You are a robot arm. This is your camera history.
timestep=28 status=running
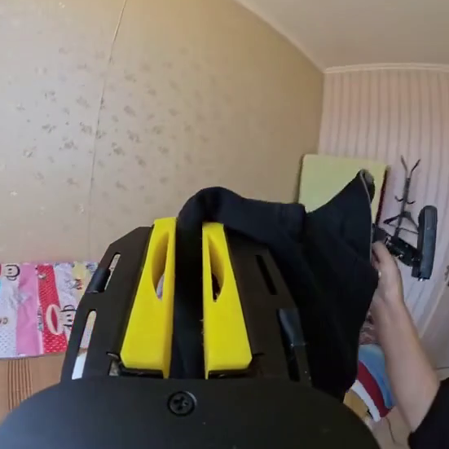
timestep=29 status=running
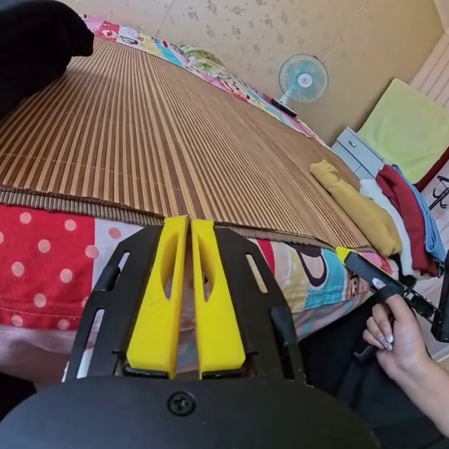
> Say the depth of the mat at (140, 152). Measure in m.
About 0.27 m
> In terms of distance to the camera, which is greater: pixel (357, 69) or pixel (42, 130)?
Pixel (357, 69)
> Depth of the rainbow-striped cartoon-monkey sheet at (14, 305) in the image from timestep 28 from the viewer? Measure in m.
About 0.83 m
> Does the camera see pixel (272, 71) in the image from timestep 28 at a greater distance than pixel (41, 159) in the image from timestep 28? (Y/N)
Y
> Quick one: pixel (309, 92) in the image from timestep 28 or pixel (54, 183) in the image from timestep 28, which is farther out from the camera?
Pixel (309, 92) in the image from timestep 28
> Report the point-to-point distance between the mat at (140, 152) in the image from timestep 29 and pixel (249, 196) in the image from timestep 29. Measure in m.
About 0.18 m
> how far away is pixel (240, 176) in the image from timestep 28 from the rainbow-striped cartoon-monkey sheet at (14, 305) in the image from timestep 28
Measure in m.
About 2.11 m
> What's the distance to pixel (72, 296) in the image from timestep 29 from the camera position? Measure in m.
About 0.14 m
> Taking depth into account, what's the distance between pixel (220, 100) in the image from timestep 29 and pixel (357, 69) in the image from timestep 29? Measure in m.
About 2.13 m
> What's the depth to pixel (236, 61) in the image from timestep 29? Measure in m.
About 1.62 m
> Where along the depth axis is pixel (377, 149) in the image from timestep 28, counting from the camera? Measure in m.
About 2.38 m
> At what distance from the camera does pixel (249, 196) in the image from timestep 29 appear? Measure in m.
About 0.36 m
